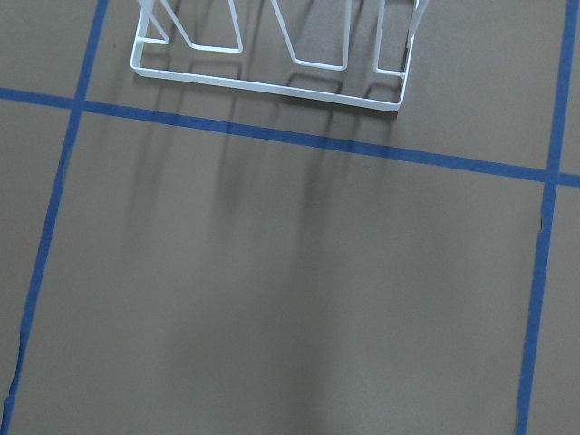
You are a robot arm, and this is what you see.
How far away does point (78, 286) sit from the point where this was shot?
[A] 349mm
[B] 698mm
[A] 349mm
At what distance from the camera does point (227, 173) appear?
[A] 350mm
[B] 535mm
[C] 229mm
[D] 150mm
[A] 350mm
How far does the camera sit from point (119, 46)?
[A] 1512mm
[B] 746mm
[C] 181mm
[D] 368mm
[D] 368mm
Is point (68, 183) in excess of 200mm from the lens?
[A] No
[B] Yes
[B] Yes
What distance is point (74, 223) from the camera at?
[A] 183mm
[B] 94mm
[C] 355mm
[C] 355mm
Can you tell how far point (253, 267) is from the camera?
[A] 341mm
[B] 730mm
[A] 341mm
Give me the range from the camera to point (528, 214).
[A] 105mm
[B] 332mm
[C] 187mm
[B] 332mm
